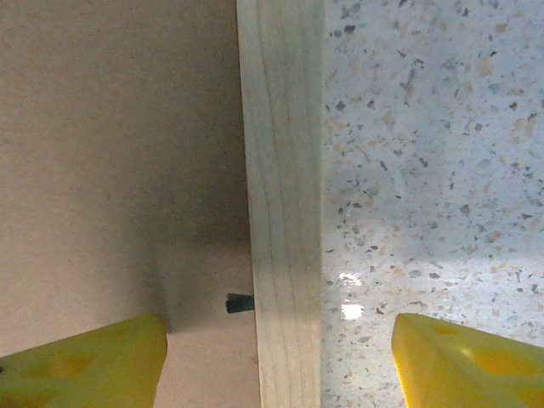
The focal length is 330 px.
How far does the surface at <14, 83> lie from the point of view of this shot (millimeters)? Reply in plain English.
The distance from the camera to the surface at <14, 83> is 91 millimetres.
Not the pixel distance, the real one: how far is the surface at <194, 170> from the surface at <104, 94> (millimeters)? Reply in plain English.
The straight-line distance between the surface at <194, 170> and the surface at <104, 94> is 32 millimetres.
The surface at <159, 144> — depth (millimeters)? Reply in plain English.
The estimated depth of the surface at <159, 144> from the camera is 97 millimetres.
From this vantage point, how far off is the surface at <514, 35> (millimeters)? Reply in plain English.
Seen from the camera, the surface at <514, 35> lies at a depth of 89 millimetres.
Depth reading at the surface at <334, 241> (millimeters)? Reply in plain English.
The depth of the surface at <334, 241> is 109 millimetres.
the depth at the surface at <74, 183> (millimeters)? Reply in plain English.
The depth at the surface at <74, 183> is 99 millimetres.
Give me the depth of the surface at <194, 170>. I need it in millimeters. Reply in plain English.
The surface at <194, 170> sits 99 millimetres from the camera.
How far off is the surface at <104, 94> from whoever took this picture (millimeters)? Reply in plain English.
The depth of the surface at <104, 94> is 92 millimetres.
